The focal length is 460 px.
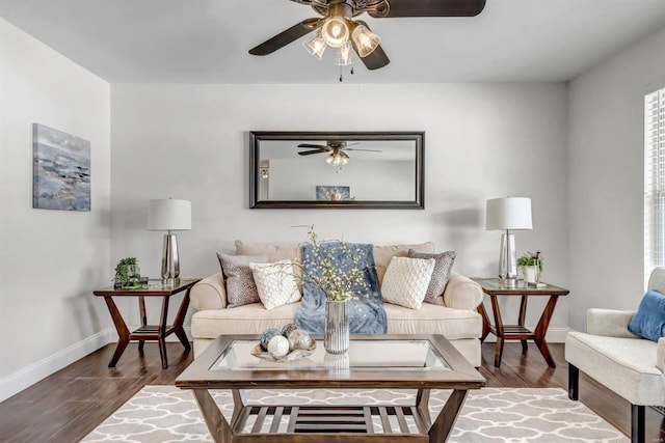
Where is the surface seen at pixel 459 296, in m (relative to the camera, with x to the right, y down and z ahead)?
(1.00, 0.59, 3.62)

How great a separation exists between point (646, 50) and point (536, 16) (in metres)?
1.03

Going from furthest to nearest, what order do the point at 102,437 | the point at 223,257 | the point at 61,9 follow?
the point at 223,257 → the point at 61,9 → the point at 102,437

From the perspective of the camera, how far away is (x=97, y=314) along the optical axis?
4285 mm

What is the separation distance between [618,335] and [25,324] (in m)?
4.01

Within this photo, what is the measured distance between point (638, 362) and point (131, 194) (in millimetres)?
4290

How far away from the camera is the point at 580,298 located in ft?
14.1

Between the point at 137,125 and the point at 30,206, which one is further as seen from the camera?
the point at 137,125

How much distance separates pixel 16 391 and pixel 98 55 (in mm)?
2623

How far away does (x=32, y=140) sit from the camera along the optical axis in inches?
133

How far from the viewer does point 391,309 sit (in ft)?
11.7

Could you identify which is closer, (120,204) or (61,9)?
(61,9)

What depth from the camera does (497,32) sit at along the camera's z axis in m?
3.32

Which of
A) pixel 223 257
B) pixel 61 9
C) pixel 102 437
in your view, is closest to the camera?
pixel 102 437

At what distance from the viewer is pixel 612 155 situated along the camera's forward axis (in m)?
3.83

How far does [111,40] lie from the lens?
349 cm

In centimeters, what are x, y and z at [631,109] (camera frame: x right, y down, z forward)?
(232, -87, 358)

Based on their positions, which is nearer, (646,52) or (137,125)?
(646,52)

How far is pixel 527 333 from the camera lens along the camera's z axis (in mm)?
3822

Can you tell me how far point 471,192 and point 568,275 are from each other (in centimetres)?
125

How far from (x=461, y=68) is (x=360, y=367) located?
3024 mm

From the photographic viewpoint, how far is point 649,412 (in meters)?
2.77

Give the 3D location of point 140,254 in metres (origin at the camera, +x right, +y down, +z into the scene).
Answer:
(-1.89, 0.33, 4.55)
